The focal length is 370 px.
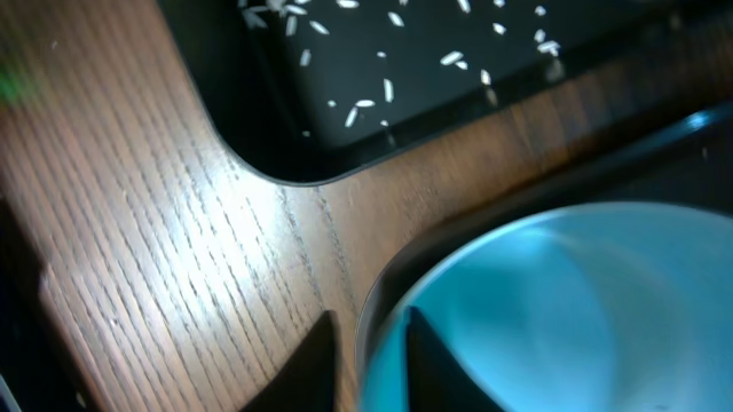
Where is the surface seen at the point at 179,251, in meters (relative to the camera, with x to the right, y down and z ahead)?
(-0.071, 0.018, 0.144)

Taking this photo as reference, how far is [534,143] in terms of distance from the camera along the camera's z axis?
0.127 metres

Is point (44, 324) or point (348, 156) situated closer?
point (348, 156)

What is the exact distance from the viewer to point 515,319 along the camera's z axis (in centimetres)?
13.1

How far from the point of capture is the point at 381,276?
0.136 m

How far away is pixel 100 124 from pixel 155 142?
0.023 m

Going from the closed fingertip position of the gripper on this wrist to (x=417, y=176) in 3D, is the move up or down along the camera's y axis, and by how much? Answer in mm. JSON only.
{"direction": "up", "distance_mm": 45}

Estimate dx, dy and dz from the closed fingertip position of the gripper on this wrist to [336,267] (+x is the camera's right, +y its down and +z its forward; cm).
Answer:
(-1.0, -1.1, 4.4)

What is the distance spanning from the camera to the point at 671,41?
0.119 metres

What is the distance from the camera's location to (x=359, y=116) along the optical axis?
12.9 centimetres

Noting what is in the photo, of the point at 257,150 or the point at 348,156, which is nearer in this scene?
the point at 257,150

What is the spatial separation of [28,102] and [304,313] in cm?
13.4

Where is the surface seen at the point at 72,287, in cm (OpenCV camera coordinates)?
(-11.9, 3.4, 15.1)

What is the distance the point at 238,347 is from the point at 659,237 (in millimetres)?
153

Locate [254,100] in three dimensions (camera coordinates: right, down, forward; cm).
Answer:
(-3.6, -3.5, 12.4)

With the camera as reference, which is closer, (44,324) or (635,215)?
(635,215)

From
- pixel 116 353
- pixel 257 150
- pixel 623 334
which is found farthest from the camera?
pixel 116 353

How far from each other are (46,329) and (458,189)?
0.178m

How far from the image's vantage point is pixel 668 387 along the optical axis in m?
0.126

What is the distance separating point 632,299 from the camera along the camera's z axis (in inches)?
4.89

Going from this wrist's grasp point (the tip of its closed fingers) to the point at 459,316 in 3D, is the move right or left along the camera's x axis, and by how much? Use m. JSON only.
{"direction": "right", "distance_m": 0.034}

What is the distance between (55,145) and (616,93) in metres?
0.205

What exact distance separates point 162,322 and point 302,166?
0.287 feet

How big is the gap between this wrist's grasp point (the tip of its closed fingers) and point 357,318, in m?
0.046

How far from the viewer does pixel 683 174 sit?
0.397ft

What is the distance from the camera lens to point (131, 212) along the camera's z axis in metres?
0.144

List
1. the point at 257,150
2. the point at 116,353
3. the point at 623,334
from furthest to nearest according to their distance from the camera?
the point at 116,353 > the point at 623,334 > the point at 257,150
